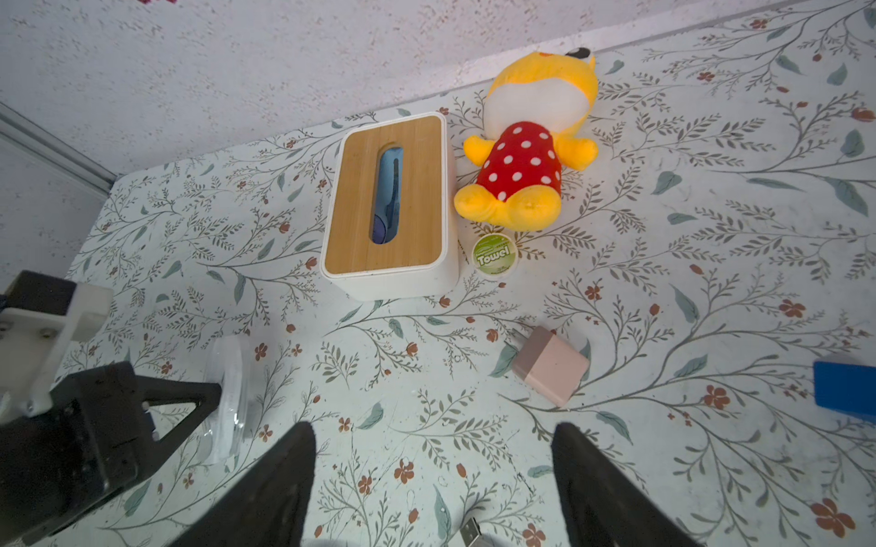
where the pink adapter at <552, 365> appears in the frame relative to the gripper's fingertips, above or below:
above
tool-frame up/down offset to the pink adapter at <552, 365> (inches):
down: 3.2
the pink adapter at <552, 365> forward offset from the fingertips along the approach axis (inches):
4.7
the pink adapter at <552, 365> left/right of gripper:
right
